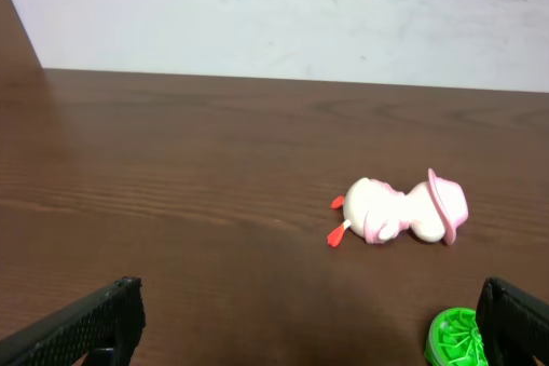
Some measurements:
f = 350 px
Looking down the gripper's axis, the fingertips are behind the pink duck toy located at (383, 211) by 183 mm.
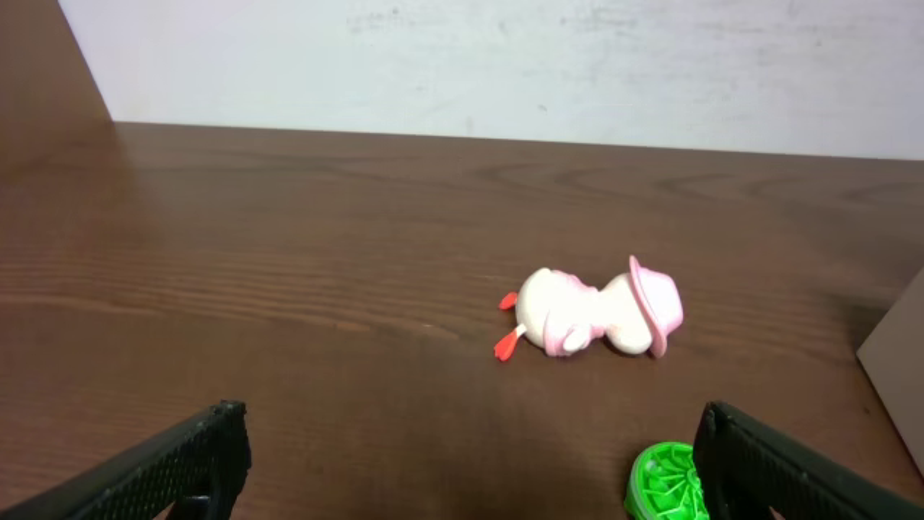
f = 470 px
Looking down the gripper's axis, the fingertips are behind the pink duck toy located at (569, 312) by 183 mm.
